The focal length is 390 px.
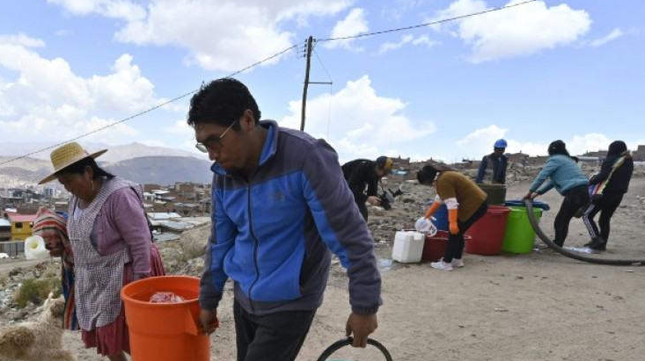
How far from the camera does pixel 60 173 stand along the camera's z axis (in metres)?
2.15

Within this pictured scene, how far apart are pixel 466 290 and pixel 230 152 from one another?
4.28m

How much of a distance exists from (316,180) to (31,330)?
9.38ft

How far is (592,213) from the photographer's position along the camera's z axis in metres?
6.66

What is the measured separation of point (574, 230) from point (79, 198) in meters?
9.49

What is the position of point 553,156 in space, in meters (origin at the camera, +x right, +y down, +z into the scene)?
(3.52, -0.37, 6.44)

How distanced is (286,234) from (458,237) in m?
4.63

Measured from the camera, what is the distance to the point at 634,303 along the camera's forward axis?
15.0 ft

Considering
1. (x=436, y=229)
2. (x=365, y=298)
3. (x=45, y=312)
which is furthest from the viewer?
(x=436, y=229)

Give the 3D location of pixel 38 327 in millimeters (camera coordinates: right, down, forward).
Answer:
(-2215, 1146, 2887)

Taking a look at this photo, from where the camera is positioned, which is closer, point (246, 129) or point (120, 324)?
point (246, 129)

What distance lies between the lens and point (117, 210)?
7.42 feet

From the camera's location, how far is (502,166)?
316 inches

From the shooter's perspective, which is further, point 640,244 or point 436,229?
point 640,244

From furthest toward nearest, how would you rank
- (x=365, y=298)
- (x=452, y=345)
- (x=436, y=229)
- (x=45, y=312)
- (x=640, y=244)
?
(x=640, y=244) → (x=436, y=229) → (x=452, y=345) → (x=45, y=312) → (x=365, y=298)

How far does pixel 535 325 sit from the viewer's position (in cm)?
401

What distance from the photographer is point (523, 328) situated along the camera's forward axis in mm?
3931

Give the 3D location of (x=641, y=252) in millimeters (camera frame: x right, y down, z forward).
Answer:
(5021, 1145, 6812)

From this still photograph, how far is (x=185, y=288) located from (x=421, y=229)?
4.25m

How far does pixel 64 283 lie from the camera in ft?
8.65

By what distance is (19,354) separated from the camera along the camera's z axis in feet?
9.28

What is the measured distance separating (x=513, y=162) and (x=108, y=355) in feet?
83.7

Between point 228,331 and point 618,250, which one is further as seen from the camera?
point 618,250
